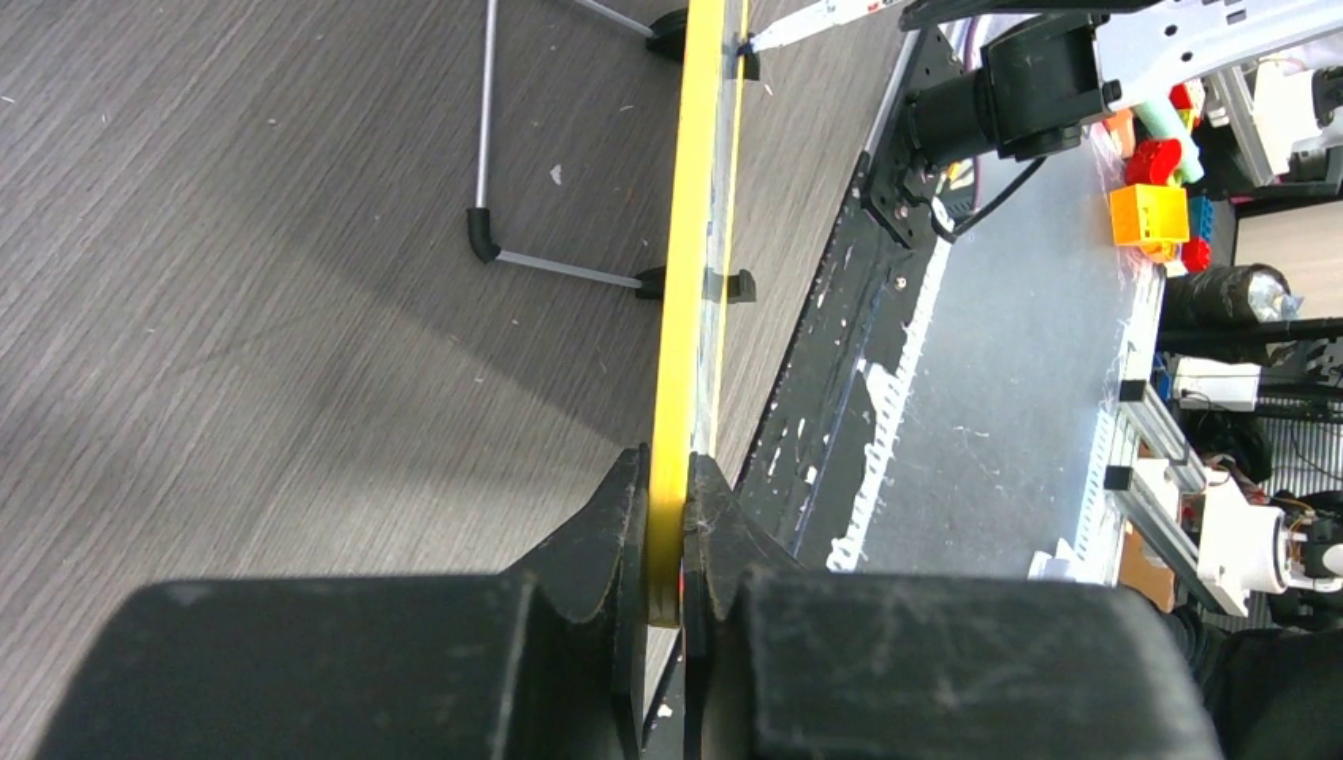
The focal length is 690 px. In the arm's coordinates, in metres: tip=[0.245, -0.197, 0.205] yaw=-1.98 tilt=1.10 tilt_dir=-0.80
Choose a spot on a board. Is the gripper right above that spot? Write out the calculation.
Board: pixel (692, 336)
Going straight down, the gripper lands at: (406, 457)
Gap right in the image ≈ -0.017 m (measured in the arm's xy plane; from this camera angle, the point appears right of the landing spot)
Gap up in the image ≈ 0.022 m
Image right, in the arm's axes = (cos(yaw), sin(yaw)) = (cos(-1.98), sin(-1.98)) = (-0.398, -0.917)
Image up, in the arm's axes = (-sin(yaw), cos(yaw)) = (0.917, -0.398)
Move = gap right × image right + gap up × image up = -0.017 × (-0.398, -0.917) + 0.022 × (0.917, -0.398) = (0.027, 0.007) m
New position = tip + move = (0.245, -0.197) + (0.027, 0.007) = (0.272, -0.190) m
Length of the move = √(0.027² + 0.007²) = 0.028 m
Lined up (within 0.02 m)? 0.028 ≥ 0.02, so no
